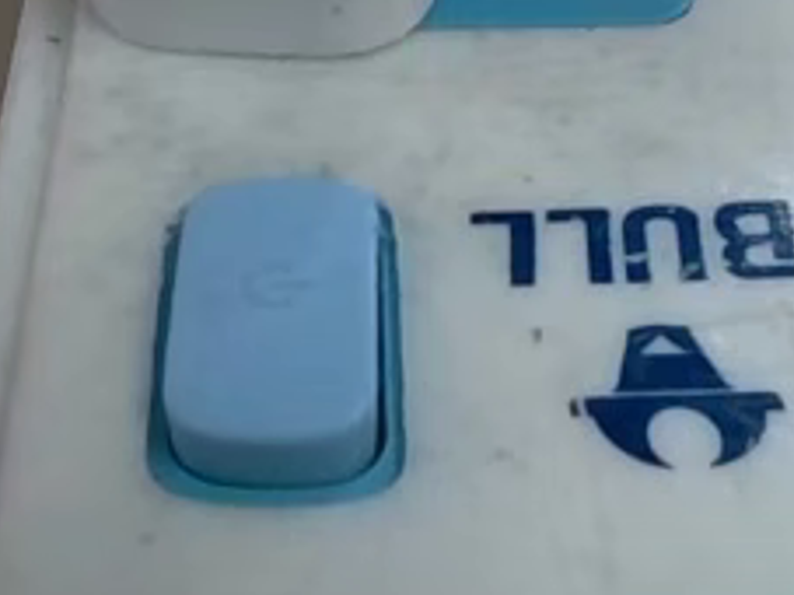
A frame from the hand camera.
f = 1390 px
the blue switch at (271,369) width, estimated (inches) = 0.4
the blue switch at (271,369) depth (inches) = 2.8
